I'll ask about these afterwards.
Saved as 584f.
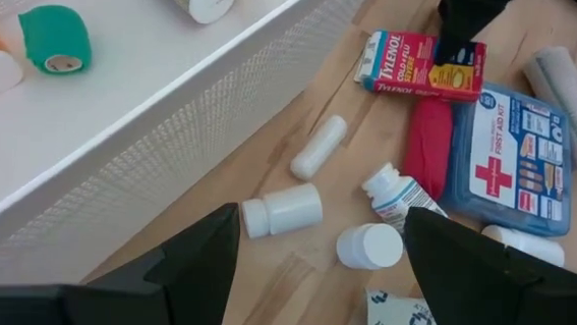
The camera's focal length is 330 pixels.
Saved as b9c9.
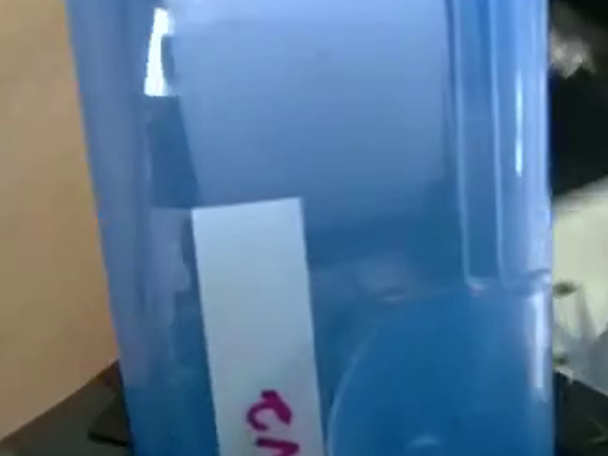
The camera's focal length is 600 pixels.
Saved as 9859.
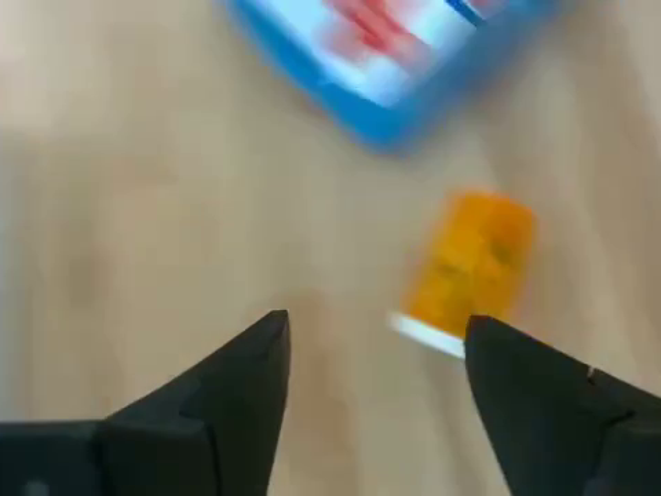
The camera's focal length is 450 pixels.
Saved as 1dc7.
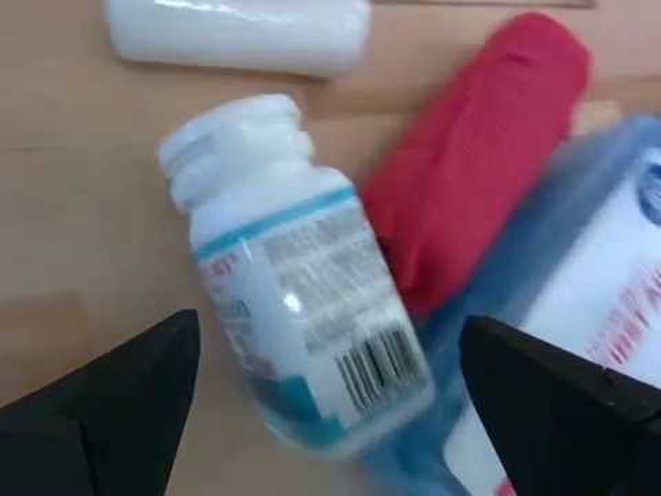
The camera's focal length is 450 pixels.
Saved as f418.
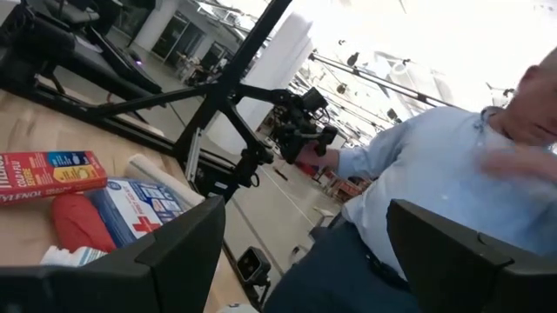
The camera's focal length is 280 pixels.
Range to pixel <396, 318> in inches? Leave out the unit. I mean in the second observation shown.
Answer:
2.3
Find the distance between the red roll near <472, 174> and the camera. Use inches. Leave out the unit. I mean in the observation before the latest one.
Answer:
5.4
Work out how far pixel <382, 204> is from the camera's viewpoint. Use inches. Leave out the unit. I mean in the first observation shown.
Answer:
14.0
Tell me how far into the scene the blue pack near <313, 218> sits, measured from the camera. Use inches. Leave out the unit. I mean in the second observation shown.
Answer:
2.2
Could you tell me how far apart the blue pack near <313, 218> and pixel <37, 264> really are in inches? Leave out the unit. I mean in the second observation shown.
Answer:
6.6
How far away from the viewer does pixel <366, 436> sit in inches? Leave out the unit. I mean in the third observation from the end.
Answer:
9.4
